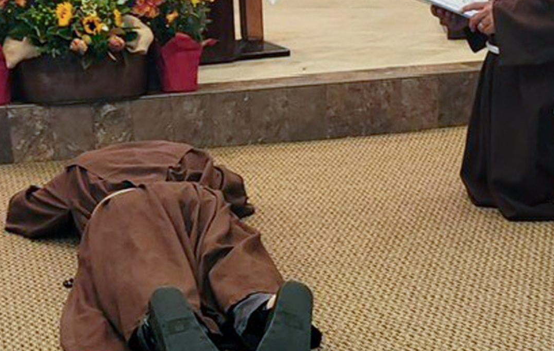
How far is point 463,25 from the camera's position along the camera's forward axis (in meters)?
2.95

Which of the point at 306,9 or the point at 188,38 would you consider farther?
the point at 306,9

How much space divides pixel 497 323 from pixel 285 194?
103cm

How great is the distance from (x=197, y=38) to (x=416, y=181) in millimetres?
957

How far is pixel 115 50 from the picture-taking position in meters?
3.44

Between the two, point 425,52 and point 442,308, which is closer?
point 442,308

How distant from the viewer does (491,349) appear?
7.03 ft

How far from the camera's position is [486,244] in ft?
8.92

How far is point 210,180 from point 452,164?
1040mm

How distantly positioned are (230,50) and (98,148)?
0.77 m

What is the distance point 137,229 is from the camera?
7.38ft

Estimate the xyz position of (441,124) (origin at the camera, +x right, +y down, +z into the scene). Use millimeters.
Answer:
(613, -190, 3873)

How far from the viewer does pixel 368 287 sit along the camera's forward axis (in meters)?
2.46

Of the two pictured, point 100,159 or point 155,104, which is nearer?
point 100,159

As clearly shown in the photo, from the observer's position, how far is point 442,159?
11.5ft

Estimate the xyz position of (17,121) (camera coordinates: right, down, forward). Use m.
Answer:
(-0.88, -0.18, 3.53)

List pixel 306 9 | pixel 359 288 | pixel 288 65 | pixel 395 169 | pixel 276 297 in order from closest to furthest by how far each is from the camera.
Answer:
1. pixel 276 297
2. pixel 359 288
3. pixel 395 169
4. pixel 288 65
5. pixel 306 9

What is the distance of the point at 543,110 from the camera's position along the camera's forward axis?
9.36 feet

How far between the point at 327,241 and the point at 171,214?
0.56 metres

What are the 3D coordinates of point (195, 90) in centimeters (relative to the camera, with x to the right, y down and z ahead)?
(-29, -30, 368)

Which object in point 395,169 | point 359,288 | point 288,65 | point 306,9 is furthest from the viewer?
point 306,9

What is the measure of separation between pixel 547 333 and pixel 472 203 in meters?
0.87

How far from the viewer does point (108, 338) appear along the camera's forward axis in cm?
216
